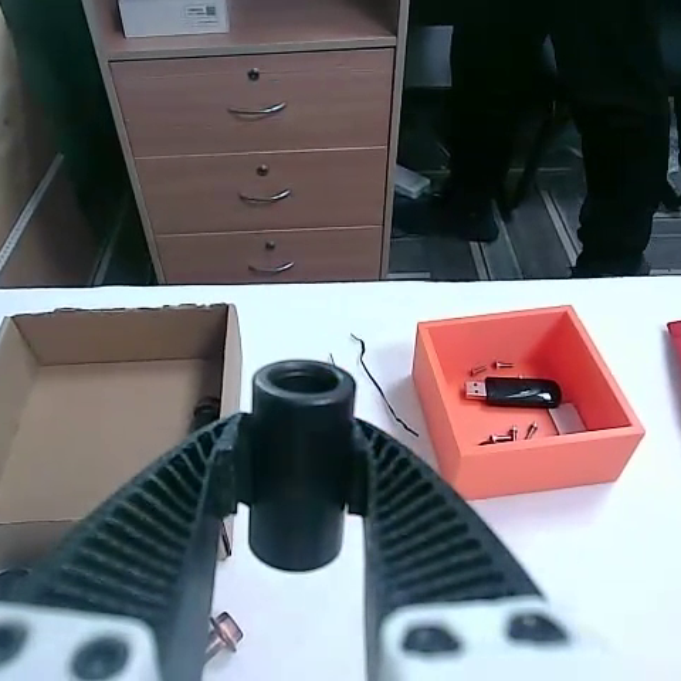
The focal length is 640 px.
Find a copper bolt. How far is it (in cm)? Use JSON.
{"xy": [224, 637], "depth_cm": 30.8}
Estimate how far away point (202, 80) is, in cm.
106.0
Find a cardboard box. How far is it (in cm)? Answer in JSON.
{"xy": [85, 393], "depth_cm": 43.1}
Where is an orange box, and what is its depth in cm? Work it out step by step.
Location: (546, 344)
Edges: (516, 313), (539, 490)
Apparent size = sqrt((539 - 516)^2 + (490 - 313)^2) = 178 px
Real size ≈ 10.9 cm
Depth = focal length * real size / apparent size = 640 * 10.9 / 178 = 39.2 cm
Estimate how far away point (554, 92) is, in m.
1.382
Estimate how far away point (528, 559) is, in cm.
34.4
